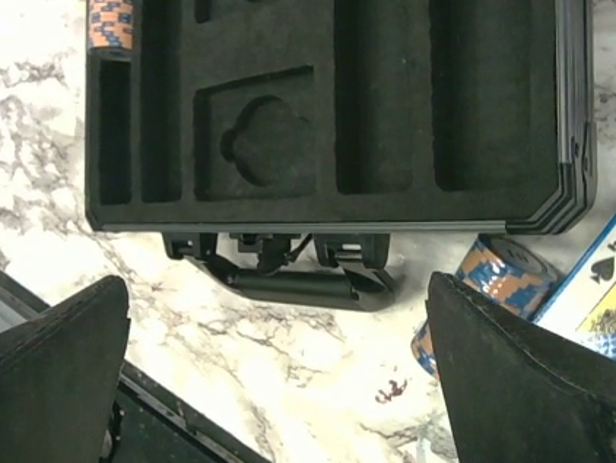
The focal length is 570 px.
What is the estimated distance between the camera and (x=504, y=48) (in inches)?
9.89

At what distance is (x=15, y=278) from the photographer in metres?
0.61

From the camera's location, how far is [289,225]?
300mm

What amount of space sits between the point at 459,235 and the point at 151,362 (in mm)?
291

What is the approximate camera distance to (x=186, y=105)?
34.8cm

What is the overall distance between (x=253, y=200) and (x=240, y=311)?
0.12 meters

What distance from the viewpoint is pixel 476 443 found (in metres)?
0.11

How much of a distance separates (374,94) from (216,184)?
115mm

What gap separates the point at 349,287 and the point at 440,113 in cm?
11.3

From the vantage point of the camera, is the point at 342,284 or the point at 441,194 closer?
the point at 441,194

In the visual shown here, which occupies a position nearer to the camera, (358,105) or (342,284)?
(358,105)

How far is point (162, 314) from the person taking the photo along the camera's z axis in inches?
18.19

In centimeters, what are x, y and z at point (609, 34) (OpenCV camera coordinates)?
(13.7, -8.9, 25.7)

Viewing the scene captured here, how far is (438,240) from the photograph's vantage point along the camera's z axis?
1.027ft

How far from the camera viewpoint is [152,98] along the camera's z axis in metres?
0.38

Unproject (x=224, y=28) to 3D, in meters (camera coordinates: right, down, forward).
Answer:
(-0.049, -0.118, 0.327)

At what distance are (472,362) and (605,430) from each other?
4.8 centimetres

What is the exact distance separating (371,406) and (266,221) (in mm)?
131

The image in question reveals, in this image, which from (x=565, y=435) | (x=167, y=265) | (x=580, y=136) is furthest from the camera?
(x=167, y=265)

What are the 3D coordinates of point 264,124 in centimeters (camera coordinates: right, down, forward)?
(-2.6, -6.3, 33.7)

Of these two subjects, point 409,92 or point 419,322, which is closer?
point 409,92

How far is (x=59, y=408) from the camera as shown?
10.6 centimetres

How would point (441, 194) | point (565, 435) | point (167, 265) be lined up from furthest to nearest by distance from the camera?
1. point (167, 265)
2. point (441, 194)
3. point (565, 435)
